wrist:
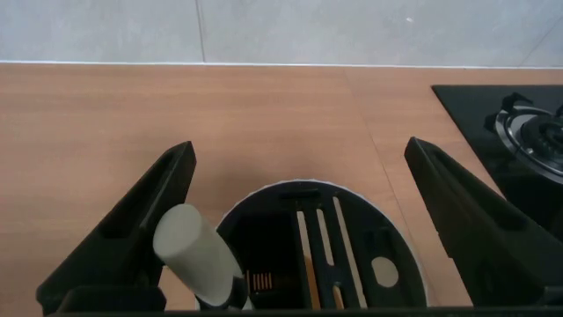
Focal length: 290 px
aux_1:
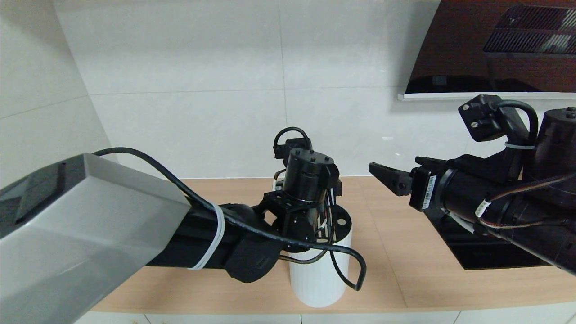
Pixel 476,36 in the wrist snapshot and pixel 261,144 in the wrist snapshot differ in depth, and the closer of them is pixel 261,144 in the wrist snapshot.
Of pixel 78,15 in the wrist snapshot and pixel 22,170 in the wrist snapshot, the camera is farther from pixel 78,15 in the wrist snapshot.
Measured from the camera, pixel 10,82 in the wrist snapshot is 494 millimetres away.
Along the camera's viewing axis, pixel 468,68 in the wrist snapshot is 714 millimetres out.
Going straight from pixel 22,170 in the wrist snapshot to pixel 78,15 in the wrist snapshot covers 294 millimetres.
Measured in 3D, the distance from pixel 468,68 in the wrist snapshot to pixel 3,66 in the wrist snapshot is 1008 millimetres.
